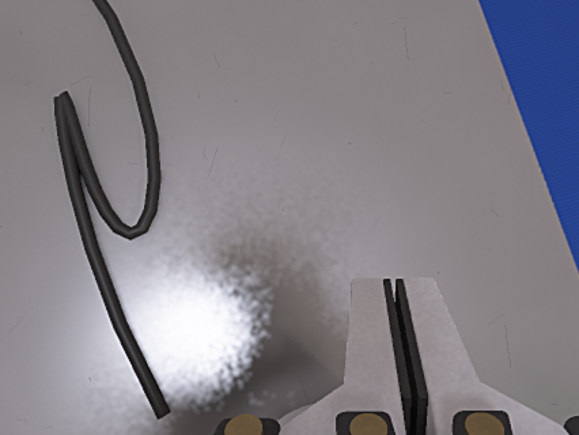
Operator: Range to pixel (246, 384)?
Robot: approx. 21.9 centimeters
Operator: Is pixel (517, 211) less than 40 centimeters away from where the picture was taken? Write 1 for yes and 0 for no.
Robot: 1
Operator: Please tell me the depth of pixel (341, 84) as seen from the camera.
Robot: approx. 24.3 centimeters
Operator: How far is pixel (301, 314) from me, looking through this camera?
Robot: approx. 22.5 centimeters
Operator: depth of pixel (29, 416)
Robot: approx. 21.0 centimeters
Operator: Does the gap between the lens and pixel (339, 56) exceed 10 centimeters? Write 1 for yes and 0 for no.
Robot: 1
